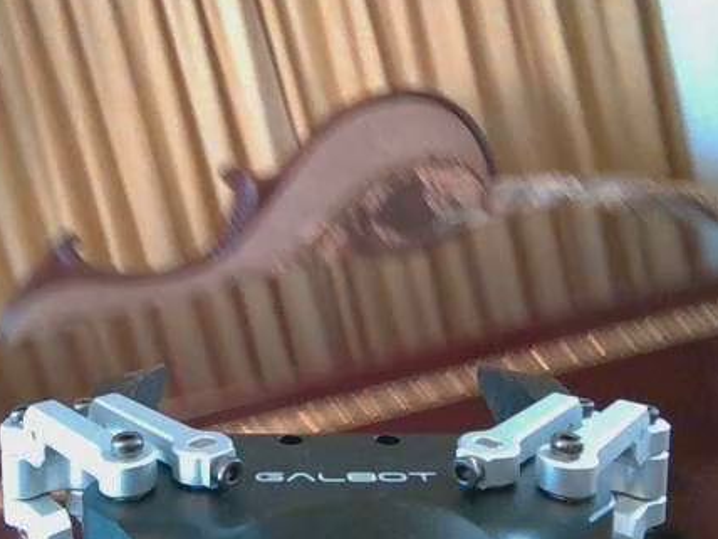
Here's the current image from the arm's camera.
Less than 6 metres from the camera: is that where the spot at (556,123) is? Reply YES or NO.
YES
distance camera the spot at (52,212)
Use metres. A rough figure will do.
2.49 metres
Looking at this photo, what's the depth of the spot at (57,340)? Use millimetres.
1767 millimetres
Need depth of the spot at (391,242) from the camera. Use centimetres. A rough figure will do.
180 centimetres
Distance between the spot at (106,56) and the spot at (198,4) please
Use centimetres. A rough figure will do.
41 centimetres
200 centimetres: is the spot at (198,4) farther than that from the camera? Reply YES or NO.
YES
